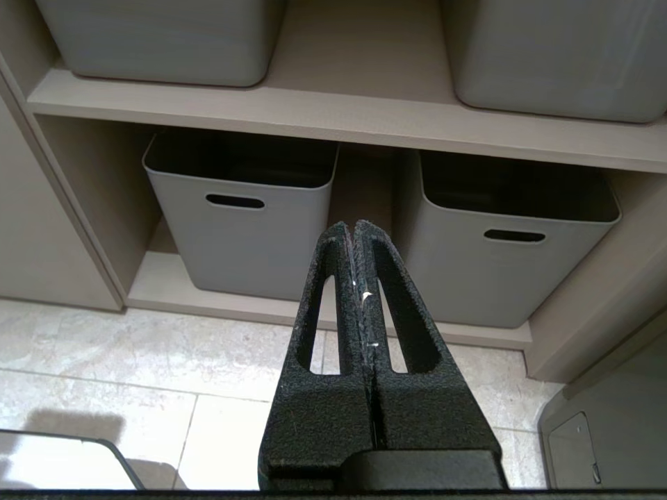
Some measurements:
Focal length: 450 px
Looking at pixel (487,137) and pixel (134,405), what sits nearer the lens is pixel (487,137).
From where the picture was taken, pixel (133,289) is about 81.1 cm away.
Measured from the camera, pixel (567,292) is 70.9 cm away.
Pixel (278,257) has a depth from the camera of 71.3 cm.
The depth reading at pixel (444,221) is 59.4 cm.
